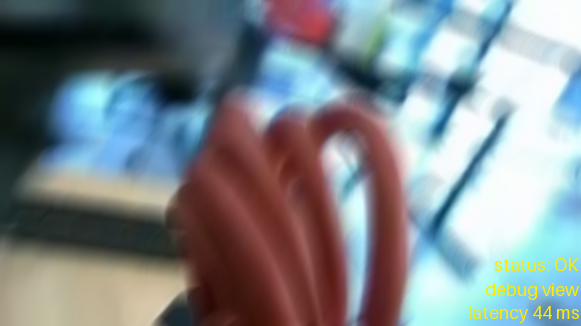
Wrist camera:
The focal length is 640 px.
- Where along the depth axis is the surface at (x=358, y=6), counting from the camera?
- 2.47 metres
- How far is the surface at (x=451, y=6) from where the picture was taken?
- 4.13 metres
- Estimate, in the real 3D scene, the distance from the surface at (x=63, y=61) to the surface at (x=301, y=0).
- 2.27 metres
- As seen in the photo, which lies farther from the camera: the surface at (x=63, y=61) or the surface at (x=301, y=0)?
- the surface at (x=301, y=0)
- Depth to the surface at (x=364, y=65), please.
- 2.54 metres
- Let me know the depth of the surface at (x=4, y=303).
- 0.54 metres
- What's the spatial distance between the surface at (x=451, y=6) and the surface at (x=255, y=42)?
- 2.00 metres
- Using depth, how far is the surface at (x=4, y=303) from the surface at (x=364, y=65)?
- 2.13 metres
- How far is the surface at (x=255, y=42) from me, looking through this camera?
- 2.50 metres
